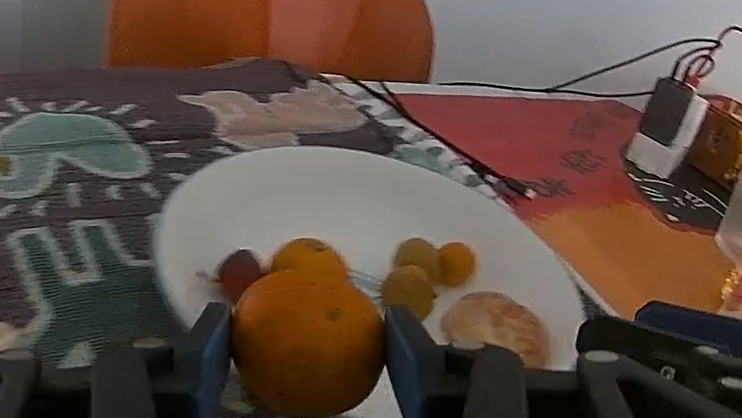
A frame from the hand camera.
| range the small round orange fruit @ column 293, row 252 to the large orange @ column 307, row 337 | 6.0 inches |
| the large orange @ column 307, row 337 width across | 1.3 inches |
| camera-to-large orange @ column 307, row 337 distance | 4.8 inches |
| camera depth of the small round orange fruit @ column 293, row 252 | 10.8 inches |
